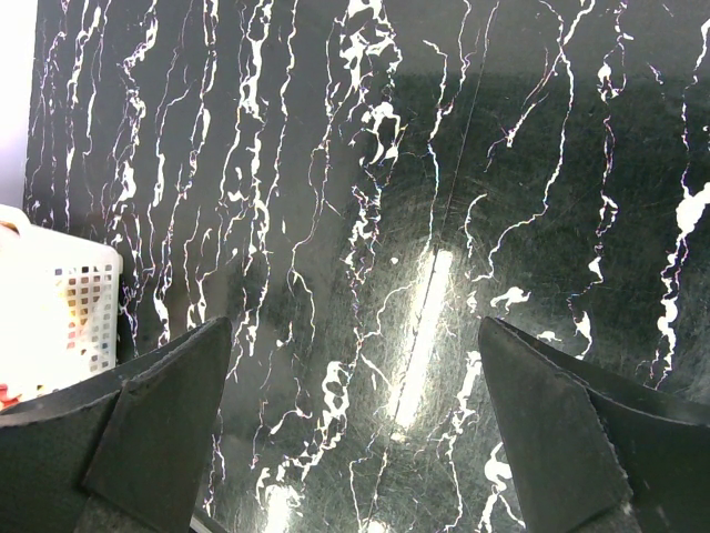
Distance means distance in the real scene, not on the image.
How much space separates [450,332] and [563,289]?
0.073 meters

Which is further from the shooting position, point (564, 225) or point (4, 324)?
point (4, 324)

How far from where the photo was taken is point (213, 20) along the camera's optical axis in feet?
1.254

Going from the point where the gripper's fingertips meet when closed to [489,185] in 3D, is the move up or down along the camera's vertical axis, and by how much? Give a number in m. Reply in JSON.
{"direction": "up", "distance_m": 0.072}

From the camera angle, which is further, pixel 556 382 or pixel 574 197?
pixel 574 197

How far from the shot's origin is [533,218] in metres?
0.254

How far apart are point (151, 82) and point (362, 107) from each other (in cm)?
25.3

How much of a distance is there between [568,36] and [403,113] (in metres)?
0.105

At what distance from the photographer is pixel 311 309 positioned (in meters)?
0.340

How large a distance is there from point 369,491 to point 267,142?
283mm

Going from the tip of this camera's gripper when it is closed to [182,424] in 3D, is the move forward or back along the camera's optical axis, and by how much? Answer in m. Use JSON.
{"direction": "back", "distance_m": 0.042}

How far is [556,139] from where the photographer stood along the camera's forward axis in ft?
0.806

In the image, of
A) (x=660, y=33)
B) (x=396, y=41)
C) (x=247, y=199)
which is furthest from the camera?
(x=247, y=199)

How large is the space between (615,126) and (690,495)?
8.78 inches

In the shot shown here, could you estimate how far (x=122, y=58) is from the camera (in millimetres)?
453

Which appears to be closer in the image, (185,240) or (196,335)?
(196,335)

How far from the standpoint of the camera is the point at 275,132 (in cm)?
35.1

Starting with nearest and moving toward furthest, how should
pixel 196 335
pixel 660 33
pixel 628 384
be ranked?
1. pixel 628 384
2. pixel 196 335
3. pixel 660 33

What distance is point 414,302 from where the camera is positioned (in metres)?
0.295

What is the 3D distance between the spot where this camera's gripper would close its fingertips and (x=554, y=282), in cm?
15.3

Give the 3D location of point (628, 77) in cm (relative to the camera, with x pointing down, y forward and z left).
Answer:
(-10.2, 22.7, -14.2)

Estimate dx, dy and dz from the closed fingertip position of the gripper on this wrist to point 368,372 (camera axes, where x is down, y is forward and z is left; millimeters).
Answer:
(54, 166, -9)

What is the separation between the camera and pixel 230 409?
39.3 cm

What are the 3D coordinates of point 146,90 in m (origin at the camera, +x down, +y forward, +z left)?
(-0.182, 0.435, 0.215)

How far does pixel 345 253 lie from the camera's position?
12.66 inches

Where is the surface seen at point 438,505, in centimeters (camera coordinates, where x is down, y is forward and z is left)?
(15.9, 29.2, -5.4)
